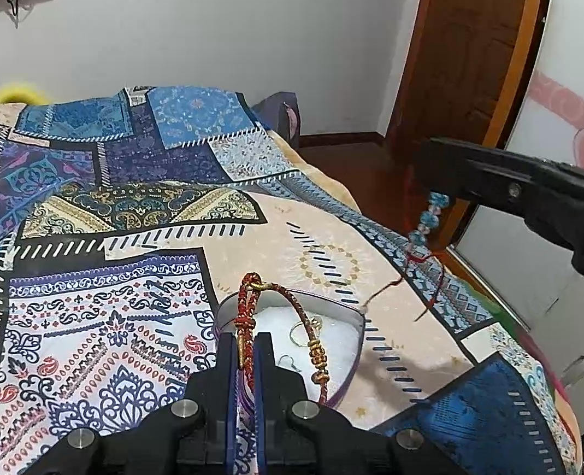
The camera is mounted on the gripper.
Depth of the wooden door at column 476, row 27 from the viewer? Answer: 132.3 centimetres
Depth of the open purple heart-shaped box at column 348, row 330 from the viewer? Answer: 21.5 centimetres
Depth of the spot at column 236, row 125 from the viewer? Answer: 65.1 centimetres
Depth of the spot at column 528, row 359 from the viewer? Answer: 24.2 centimetres
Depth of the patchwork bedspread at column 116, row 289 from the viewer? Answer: 22.7 centimetres
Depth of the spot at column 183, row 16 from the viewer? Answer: 109.0 centimetres
